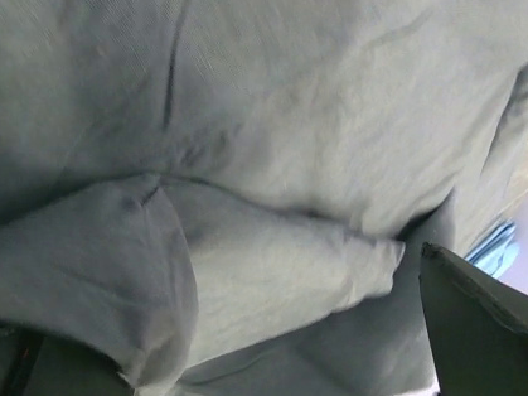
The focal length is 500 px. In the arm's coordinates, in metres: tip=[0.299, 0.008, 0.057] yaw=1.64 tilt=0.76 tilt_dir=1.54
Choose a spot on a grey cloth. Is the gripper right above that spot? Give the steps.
Grey cloth: at (189, 95)
Where the gripper would land: (203, 163)
Error right in the image ≈ 0.000 m
Error up in the image ≈ 0.033 m
Image right, in the arm's axes = (cos(yaw), sin(yaw)) = (cos(1.64), sin(1.64)) = (-0.069, 0.998)
Image up, in the arm's axes = (-sin(yaw), cos(yaw)) = (-0.998, -0.069)
Move = error right × image right + error up × image up = 0.000 × (-0.069, 0.998) + 0.033 × (-0.998, -0.069) = (-0.033, -0.002) m
Goal = tip + move = (0.299, 0.008) + (-0.033, -0.002) = (0.266, 0.006) m
Length of the move = √((-0.033)² + (-0.002)²) = 0.033 m
Lined up (within 0.02 m)? 0.033 ≥ 0.02, so no
